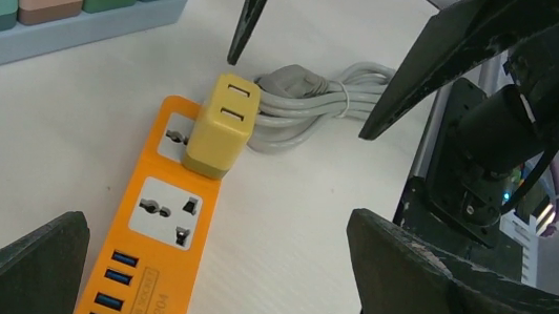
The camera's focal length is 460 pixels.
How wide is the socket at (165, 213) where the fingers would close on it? 33mm
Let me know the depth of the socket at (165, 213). 244mm
